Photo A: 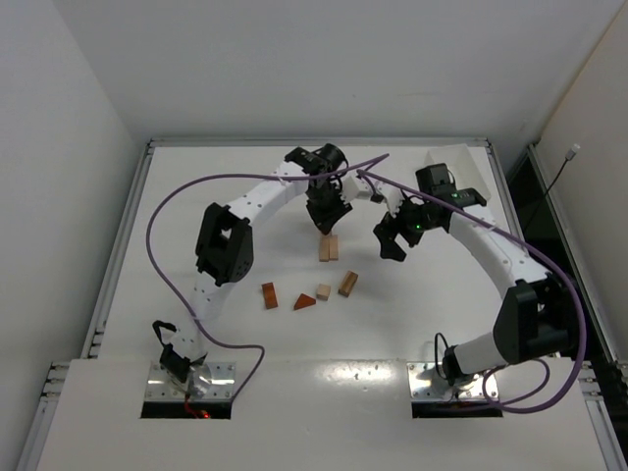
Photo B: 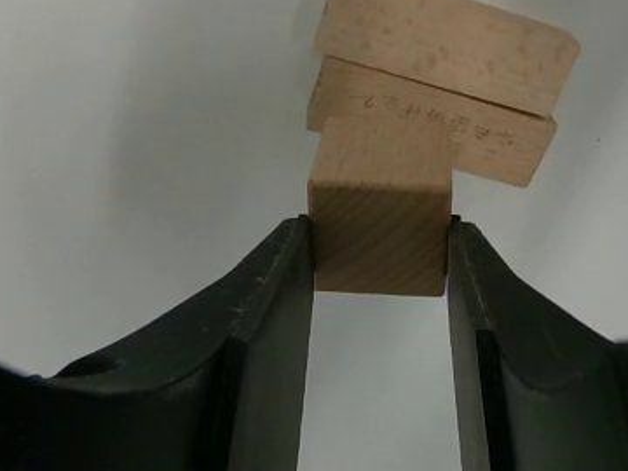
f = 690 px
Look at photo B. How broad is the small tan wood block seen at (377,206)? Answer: 2.9 centimetres
